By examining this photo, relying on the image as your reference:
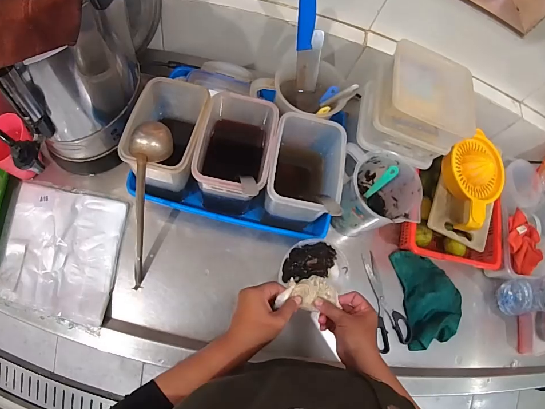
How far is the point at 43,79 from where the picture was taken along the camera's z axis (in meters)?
0.387

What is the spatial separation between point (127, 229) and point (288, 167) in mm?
303

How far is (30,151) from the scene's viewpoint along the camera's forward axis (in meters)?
0.397

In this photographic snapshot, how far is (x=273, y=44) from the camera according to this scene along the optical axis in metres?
0.632

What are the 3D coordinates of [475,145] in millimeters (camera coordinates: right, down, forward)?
(382, -116, 584)

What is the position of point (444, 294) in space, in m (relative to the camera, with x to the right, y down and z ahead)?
(0.336, 0.178, 0.619)

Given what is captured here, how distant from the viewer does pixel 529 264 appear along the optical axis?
601 mm

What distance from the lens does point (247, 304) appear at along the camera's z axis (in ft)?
1.462

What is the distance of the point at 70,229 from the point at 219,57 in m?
0.488

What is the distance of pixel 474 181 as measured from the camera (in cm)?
56.8

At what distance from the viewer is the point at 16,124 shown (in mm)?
514

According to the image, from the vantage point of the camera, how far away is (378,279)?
0.647 metres

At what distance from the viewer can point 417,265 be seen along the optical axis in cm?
65.3

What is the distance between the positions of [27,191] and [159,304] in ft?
1.136

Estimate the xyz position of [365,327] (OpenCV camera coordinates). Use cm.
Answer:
(12.4, 16.6, 44.6)
